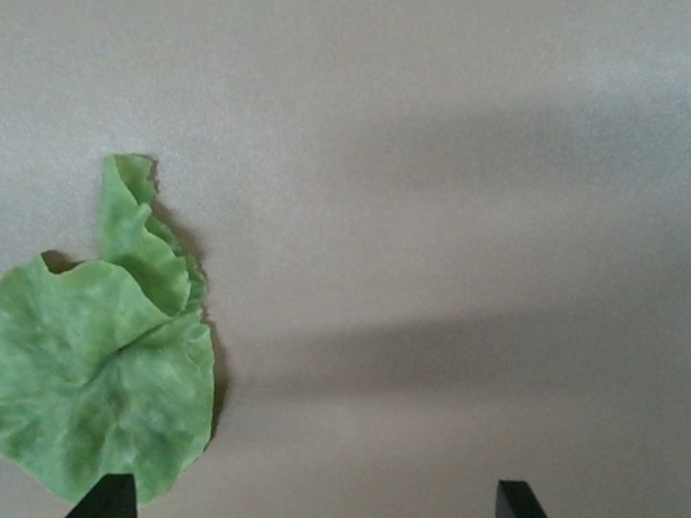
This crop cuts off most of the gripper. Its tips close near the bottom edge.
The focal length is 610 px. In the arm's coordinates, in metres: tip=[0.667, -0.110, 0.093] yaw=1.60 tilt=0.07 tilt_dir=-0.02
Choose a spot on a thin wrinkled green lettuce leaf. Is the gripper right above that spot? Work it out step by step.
Thin wrinkled green lettuce leaf: at (96, 351)
Going straight down, the gripper lands at: (332, 388)
Offset right in the picture ~ -0.092 m
Offset up in the picture ~ 0.023 m
Picture right, in the arm's axes = (cos(yaw), sin(yaw)) = (cos(1.60), sin(1.60)) = (-0.029, 1.000)
Picture up, in the arm's axes = (-sin(yaw), cos(yaw)) = (-1.000, -0.029)
Move = offset right * picture right + offset up * picture up = -0.092 * (-0.029, 1.000) + 0.023 * (-1.000, -0.029) = (-0.020, -0.093) m
Target = tip + move = (0.667, -0.110) + (-0.020, -0.093) = (0.647, -0.203) m
Length of the move = sqrt((-0.020)**2 + (-0.093)**2) = 0.095 m
Lined up (within 0.02 m)? 0.095 >= 0.02, so no
